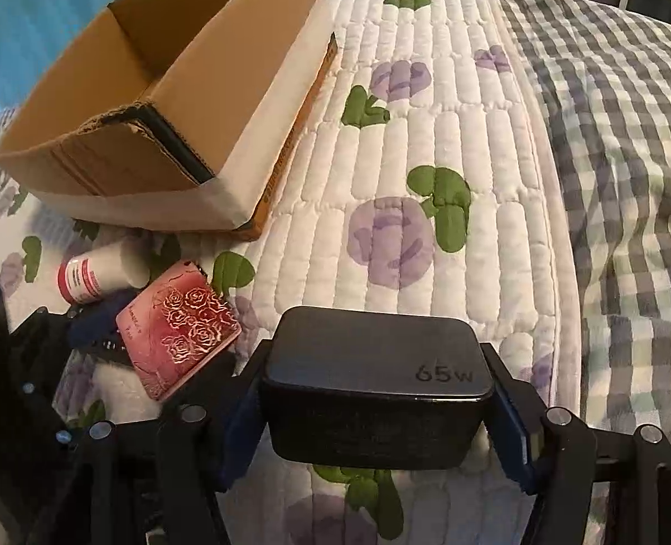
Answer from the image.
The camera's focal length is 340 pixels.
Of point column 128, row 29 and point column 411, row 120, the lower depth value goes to point column 411, row 120.
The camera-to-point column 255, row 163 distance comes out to 16.5 centimeters.
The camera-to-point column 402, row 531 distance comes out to 10.5 centimeters.
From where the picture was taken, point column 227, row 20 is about 11.1 centimeters away.
